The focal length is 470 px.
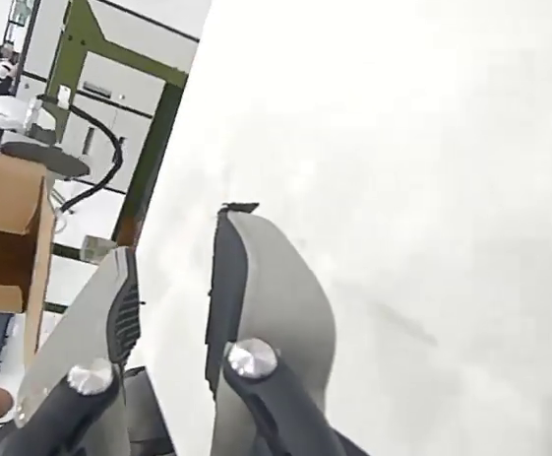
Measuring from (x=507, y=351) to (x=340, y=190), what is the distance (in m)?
0.16

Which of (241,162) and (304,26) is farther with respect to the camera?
(241,162)

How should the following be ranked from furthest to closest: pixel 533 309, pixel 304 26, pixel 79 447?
pixel 304 26 > pixel 533 309 > pixel 79 447

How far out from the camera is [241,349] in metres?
0.09

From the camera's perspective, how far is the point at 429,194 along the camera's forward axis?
28.1 centimetres

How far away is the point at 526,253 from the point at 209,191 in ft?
1.25

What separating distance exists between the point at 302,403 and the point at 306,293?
0.03 m

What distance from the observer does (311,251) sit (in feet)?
1.19

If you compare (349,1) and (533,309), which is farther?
(349,1)

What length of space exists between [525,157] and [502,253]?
0.04 meters

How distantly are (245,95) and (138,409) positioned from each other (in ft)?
2.01

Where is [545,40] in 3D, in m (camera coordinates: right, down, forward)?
(0.123, -0.086, 0.240)

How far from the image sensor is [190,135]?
64.1 cm

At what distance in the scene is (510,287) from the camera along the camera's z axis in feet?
0.75

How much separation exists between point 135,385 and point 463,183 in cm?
78.2

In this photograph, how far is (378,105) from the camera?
0.33m

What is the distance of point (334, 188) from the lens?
0.36 metres

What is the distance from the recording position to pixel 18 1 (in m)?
5.38

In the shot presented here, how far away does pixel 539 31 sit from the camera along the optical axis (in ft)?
0.80

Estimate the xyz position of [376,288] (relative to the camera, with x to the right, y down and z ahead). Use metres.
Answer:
(0.057, 0.036, 0.300)

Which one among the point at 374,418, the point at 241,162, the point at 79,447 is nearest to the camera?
the point at 79,447

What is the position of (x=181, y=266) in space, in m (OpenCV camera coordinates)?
(-0.123, 0.047, 0.574)

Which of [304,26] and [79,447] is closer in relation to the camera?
[79,447]
